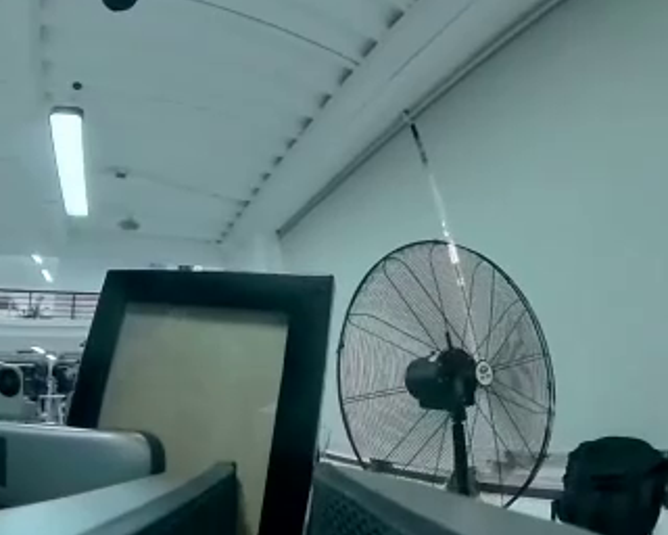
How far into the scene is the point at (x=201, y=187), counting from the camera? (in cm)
280 cm.
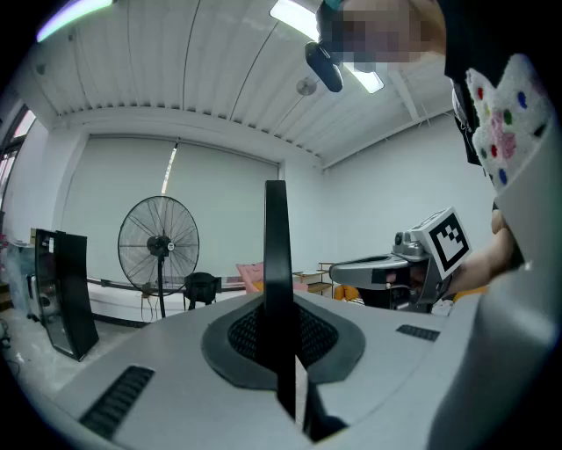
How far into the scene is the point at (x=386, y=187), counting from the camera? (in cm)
168 cm.
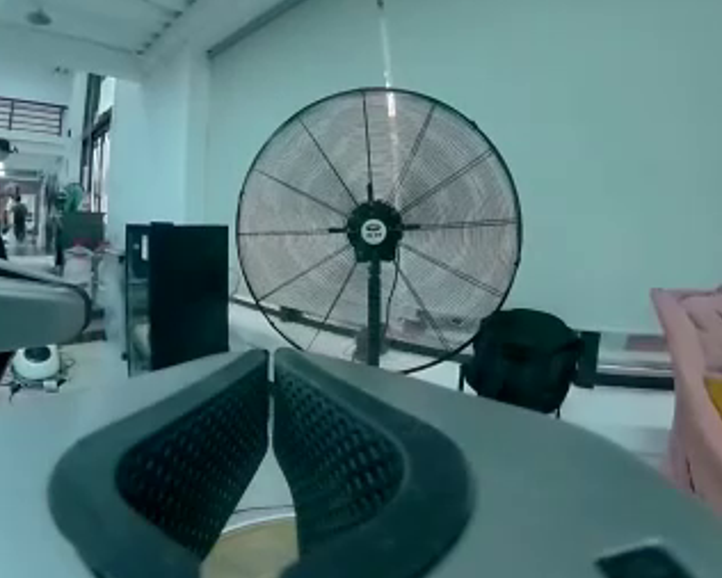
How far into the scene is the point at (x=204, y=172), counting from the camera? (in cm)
263 cm.
